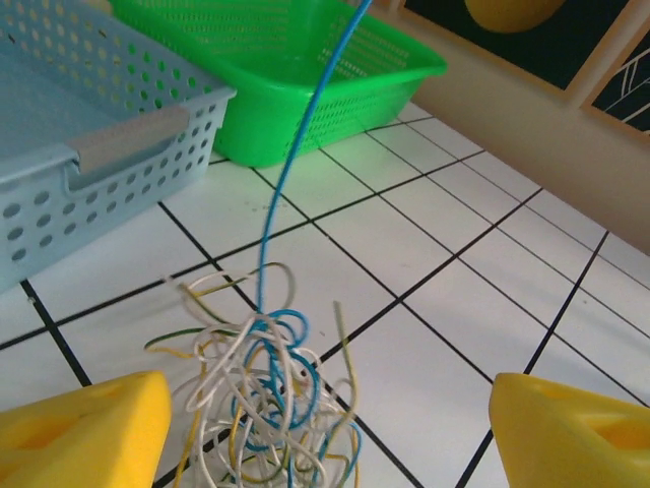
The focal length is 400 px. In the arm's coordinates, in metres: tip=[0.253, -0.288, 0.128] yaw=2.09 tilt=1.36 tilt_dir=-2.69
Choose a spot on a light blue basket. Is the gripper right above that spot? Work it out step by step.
Light blue basket: at (61, 194)
Spot straight below the gripper: below the image
Error right in the image ≈ -0.123 m
Error up in the image ≈ 0.123 m
Image right, in the arm's axes = (cos(yaw), sin(yaw)) = (cos(2.09), sin(2.09)) = (-0.496, 0.868)
Image up, in the arm's axes = (-sin(yaw), cos(yaw)) = (-0.868, -0.496)
Move = error right · image right + error up · image up = -0.123 · (-0.496, 0.868) + 0.123 · (-0.868, -0.496) = (-0.046, -0.168) m
Target = tip + move = (0.253, -0.288) + (-0.046, -0.168) = (0.207, -0.456) m
Distance to move = √((-0.046)² + (-0.168)²) = 0.174 m
Lined up (within 0.02 m)? 0.174 ≥ 0.02, so no
